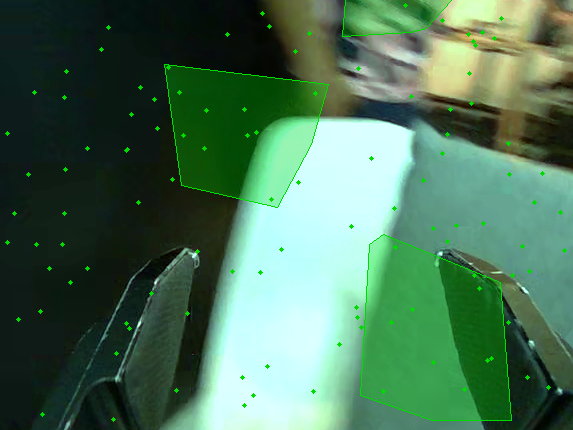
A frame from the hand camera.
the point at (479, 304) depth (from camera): 3.5 in
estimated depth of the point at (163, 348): 3.4 in
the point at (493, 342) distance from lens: 3.2 in
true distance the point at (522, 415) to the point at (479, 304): 0.9 in
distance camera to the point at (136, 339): 2.9 in
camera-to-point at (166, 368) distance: 3.4 in
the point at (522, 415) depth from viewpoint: 2.9 in
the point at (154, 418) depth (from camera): 3.2 in
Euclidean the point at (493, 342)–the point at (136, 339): 2.7 in
